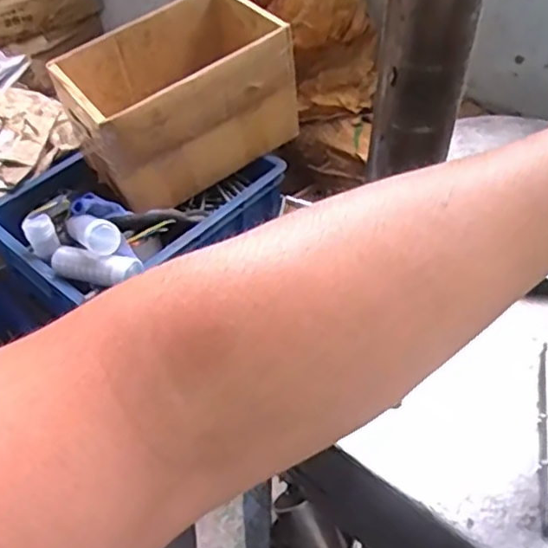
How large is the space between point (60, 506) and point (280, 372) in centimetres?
8.1

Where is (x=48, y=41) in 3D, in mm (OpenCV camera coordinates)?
(-576, -594, 1582)

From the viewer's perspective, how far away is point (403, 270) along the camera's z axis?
0.798 feet

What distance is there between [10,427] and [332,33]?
102.3 centimetres

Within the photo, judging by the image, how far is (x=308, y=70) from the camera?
116.7 centimetres

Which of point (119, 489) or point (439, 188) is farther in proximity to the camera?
point (439, 188)

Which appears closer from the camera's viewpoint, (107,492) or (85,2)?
(107,492)

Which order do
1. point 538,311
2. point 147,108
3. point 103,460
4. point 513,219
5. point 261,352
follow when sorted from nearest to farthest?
point 103,460 < point 261,352 < point 513,219 < point 538,311 < point 147,108

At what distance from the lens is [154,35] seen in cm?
100.5

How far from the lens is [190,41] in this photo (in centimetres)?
105.1

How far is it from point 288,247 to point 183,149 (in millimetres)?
725

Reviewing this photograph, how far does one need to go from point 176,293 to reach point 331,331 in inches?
2.20

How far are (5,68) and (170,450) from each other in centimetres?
143.1

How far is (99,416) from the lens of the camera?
19.9 cm

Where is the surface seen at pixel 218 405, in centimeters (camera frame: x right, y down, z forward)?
(-1.9, 4.4, 21.7)

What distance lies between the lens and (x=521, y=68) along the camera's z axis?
3.481ft

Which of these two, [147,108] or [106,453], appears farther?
[147,108]

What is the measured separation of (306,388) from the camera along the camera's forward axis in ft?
0.763

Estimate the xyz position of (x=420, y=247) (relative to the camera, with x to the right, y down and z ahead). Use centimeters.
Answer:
(5.6, -1.1, 24.9)

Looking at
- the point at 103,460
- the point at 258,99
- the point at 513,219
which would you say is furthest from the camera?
the point at 258,99

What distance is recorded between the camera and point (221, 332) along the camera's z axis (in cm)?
21.5

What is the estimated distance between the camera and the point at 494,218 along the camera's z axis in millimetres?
266

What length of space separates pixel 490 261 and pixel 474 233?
0.016m
